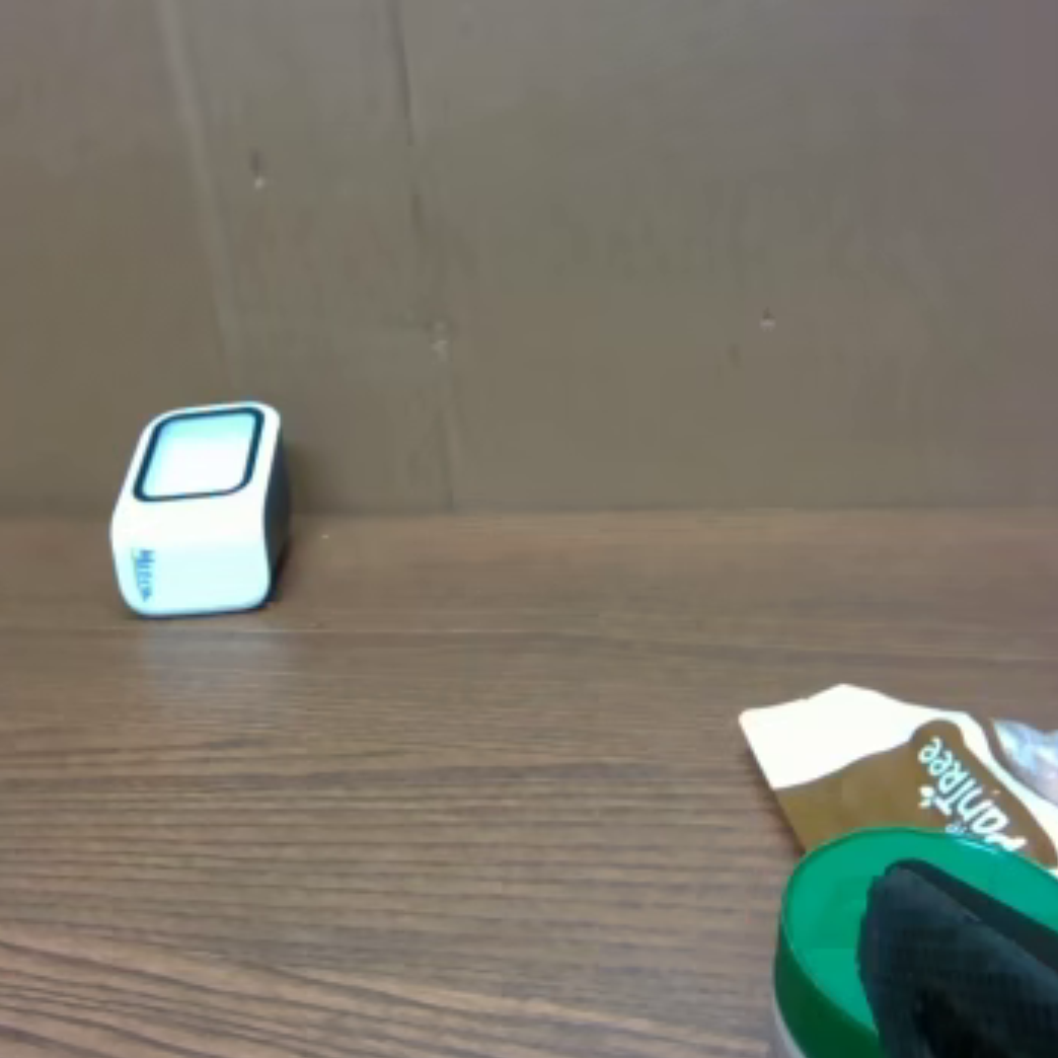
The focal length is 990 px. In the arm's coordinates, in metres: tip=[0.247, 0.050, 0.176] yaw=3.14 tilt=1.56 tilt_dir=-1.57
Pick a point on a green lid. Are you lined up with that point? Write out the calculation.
Green lid: pixel (819, 986)
Going straight down, the gripper lands: below the picture
Offset right in the picture: about 0.073 m
Offset up in the picture: about 0.070 m
Picture right, in the arm's axes = (cos(yaw), sin(yaw)) = (cos(3.14), sin(3.14)) = (-1.000, 0.002)
Picture up, in the arm's axes = (-sin(yaw), cos(yaw)) = (-0.002, -1.000)
Move = offset right * picture right + offset up * picture up = 0.073 * (-1.000, 0.002) + 0.070 * (-0.002, -1.000) = (-0.073, -0.070) m
Target = tip + move = (0.247, 0.050) + (-0.073, -0.070) = (0.174, -0.020) m
Distance to move = sqrt((-0.073)^2 + (-0.070)^2) = 0.101 m
Lined up (within 0.02 m)? 0.101 >= 0.02, so no
